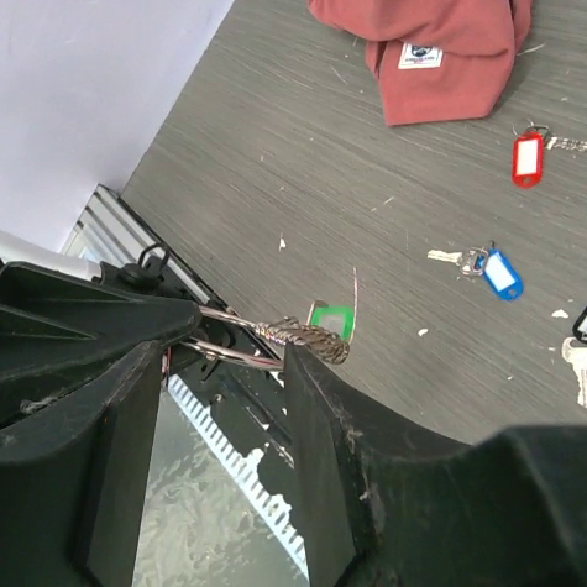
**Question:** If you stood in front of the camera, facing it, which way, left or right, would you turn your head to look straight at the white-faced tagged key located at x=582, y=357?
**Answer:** left

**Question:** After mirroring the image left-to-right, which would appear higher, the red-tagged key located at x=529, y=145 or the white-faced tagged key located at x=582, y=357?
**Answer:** the red-tagged key

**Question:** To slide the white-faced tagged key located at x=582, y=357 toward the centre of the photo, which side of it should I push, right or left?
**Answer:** right

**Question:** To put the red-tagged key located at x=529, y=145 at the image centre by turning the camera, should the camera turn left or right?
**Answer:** right

